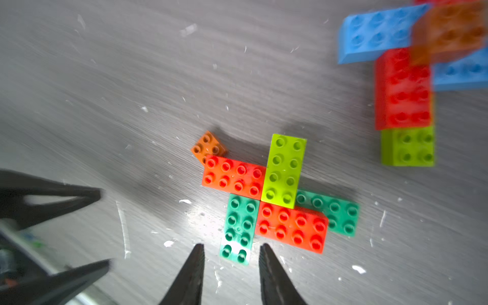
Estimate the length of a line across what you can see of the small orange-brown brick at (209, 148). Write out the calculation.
Physical size ≈ 3.2 cm
Edge pixels: (198, 159), (218, 140)
Size in pixels = √((218 - 198)² + (159 - 140)²) = 28 px
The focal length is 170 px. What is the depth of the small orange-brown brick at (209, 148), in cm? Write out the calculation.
Depth = focal length × physical size / size in pixels = 170 × 3.2 / 28 = 19.4 cm
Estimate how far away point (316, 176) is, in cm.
19.3
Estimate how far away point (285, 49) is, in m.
0.202
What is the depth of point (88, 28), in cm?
26.9
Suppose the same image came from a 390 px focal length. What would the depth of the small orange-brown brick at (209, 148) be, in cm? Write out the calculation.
Depth = focal length × physical size / size in pixels = 390 × 3.2 / 28 = 44.6 cm
